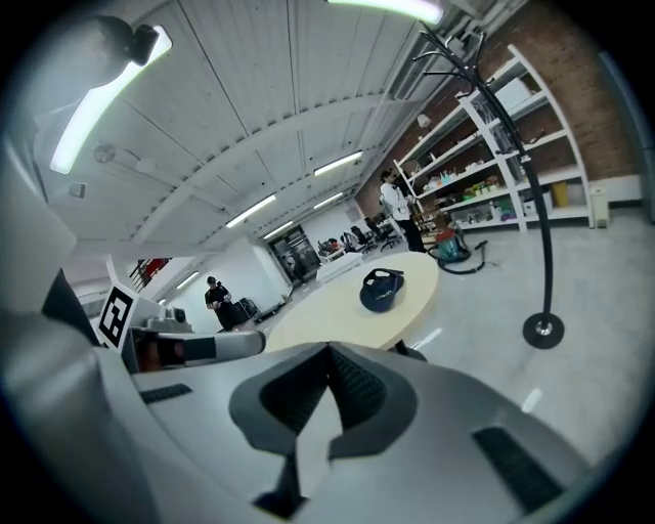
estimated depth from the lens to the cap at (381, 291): 0.59 metres
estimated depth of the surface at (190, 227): 2.56 metres
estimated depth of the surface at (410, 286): 0.53 metres
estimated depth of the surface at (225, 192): 2.39 metres
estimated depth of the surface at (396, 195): 2.39 metres
